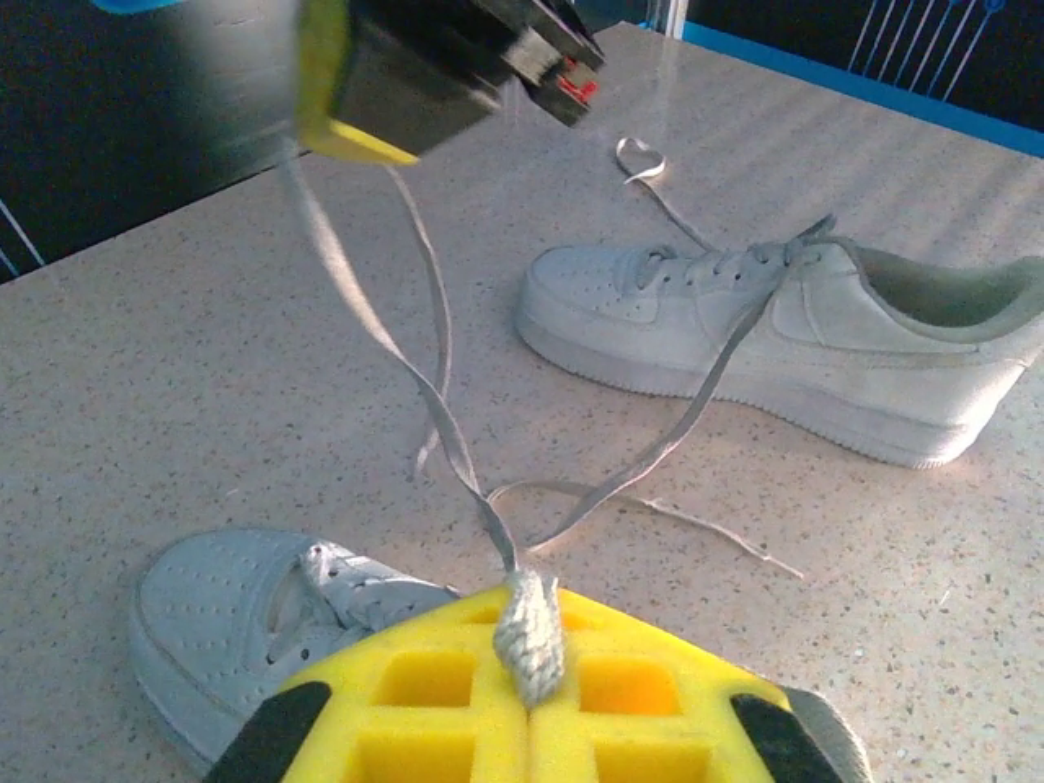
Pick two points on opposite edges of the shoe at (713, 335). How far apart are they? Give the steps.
Actual size ≈ 27.4 cm
Edge pixels: (515, 316), (1027, 367)
Size in the image = √((1027 − 515)² + (367 − 316)²) = 515 px
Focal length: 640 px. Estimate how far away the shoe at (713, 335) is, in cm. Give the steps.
Distance from the camera = focal length × actual size / size in the image = 640 × 27.4 / 515 = 34.1 cm
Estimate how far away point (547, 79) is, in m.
0.184
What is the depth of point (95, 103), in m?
0.454
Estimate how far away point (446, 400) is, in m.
0.392
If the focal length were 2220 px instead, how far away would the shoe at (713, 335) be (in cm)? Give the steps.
Distance from the camera = focal length × actual size / size in the image = 2220 × 27.4 / 515 = 118.1 cm
